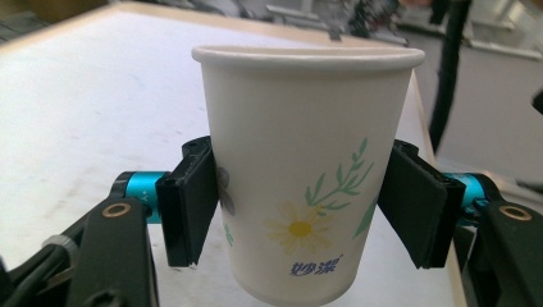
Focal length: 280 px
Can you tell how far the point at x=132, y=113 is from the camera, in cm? about 27.4 cm
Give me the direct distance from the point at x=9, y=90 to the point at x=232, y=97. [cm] about 35.1 cm
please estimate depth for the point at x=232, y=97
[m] about 0.064 m
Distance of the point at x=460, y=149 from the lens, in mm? about 1165 mm
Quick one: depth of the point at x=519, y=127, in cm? about 132.5 cm
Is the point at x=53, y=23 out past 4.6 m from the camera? nope
